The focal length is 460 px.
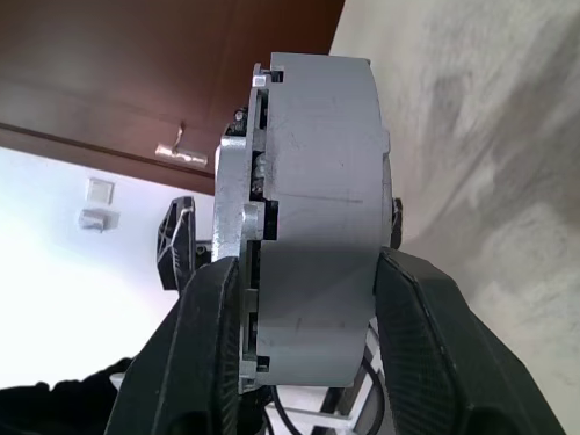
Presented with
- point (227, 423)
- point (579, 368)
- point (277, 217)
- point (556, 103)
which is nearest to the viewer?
point (227, 423)

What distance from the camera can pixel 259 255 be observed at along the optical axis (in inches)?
3.88

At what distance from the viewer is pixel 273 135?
105mm

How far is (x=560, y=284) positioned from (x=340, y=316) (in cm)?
13.8

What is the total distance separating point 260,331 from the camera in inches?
4.06

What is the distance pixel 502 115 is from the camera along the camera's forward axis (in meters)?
0.253

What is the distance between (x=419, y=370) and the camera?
7.2cm

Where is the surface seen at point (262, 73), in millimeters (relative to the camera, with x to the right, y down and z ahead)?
(-7, -37, 119)

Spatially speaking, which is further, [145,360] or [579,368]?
[579,368]

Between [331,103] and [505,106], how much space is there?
0.180 metres

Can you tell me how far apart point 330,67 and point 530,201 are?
146mm

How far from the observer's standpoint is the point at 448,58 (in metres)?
0.322

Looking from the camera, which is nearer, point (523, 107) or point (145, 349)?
point (145, 349)

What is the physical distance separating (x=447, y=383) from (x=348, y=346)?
43 millimetres

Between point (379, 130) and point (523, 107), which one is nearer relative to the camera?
point (379, 130)

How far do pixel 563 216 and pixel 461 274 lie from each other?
2.63 inches

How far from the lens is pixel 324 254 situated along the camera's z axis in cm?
9.7

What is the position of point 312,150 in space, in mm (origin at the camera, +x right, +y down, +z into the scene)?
(5, -15, 103)

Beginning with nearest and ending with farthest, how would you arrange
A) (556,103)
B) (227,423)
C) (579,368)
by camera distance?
(227,423) < (579,368) < (556,103)

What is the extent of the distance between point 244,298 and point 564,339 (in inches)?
5.98

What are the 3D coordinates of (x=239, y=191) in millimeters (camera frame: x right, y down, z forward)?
(-12, -6, 111)

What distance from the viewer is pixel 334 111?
4.30 inches

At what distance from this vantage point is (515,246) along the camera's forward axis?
22.4 cm
